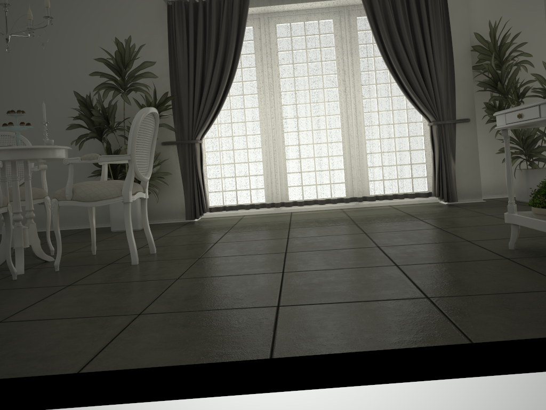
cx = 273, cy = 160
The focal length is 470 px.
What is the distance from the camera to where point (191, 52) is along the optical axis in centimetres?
541

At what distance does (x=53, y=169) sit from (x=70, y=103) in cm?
84

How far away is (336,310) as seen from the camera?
6.03 feet

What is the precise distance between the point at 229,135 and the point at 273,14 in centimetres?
153

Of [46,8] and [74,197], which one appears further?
[46,8]

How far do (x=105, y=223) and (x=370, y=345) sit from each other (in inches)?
191

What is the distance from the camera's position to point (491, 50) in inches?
211

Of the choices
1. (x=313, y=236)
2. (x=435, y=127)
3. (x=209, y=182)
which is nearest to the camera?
(x=313, y=236)

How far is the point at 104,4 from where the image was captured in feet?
18.9

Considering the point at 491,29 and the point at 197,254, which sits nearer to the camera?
the point at 197,254

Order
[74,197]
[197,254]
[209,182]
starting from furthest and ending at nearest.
[209,182] > [197,254] > [74,197]

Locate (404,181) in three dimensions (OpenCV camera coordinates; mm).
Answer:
(1548, 250, 5524)

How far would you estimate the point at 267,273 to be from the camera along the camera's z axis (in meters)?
2.57

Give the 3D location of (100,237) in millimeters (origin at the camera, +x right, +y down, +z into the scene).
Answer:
(-1719, 770, 4691)

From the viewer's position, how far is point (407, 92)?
532 centimetres

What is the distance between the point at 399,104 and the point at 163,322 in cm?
425

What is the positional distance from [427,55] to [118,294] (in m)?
4.28

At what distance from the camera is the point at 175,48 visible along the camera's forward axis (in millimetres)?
5488

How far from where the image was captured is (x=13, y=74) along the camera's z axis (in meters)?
5.80

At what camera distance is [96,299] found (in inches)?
90.1

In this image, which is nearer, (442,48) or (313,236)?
(313,236)

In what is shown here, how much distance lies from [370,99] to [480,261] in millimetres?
3218

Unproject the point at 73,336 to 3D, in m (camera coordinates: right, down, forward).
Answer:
(-0.75, 0.66, 1.76)
